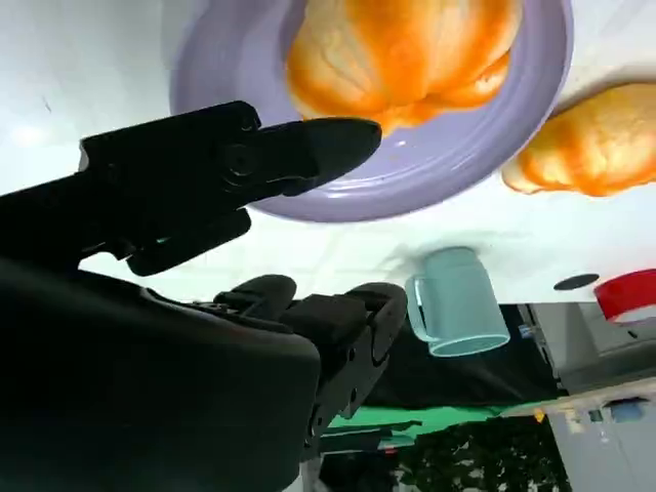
Is the spot at pixel [436, 449] farther from the camera than the teal mug near [455, 301], or is it the other way around? the spot at pixel [436, 449]
How far from the camera would you say the spot at pixel [546, 365] is? Give it in m. 0.971 metres
Compare the orange-and-white striped bread near [410, 50] with the lavender plate near [410, 185]: which one is closer to the camera? the orange-and-white striped bread
Work out how far the spot at pixel [399, 385] is from the camera's viewpoint. Give it in m. 0.840 metres
How much distance separates the camera from the spot at pixel [599, 146]? Give it in m. 0.233 metres
Can you tell me whether the spot at pixel [449, 469] or the spot at pixel [485, 185] is closer to the camera? the spot at pixel [485, 185]
